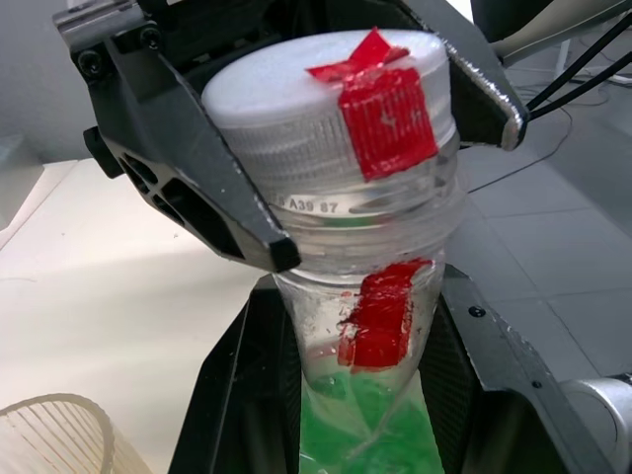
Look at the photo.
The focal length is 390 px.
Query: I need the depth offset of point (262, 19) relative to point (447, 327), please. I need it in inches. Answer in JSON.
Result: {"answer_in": 1.2}
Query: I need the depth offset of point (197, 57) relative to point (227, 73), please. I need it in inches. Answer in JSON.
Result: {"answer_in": 1.1}
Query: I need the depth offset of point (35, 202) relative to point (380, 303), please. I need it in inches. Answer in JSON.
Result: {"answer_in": 16.4}
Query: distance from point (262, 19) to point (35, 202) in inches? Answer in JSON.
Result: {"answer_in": 20.0}
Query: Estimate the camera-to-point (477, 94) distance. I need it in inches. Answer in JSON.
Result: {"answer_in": 2.4}
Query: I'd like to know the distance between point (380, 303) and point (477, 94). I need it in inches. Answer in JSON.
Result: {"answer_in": 1.4}
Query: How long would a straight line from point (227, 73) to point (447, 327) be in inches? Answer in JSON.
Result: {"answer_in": 2.1}
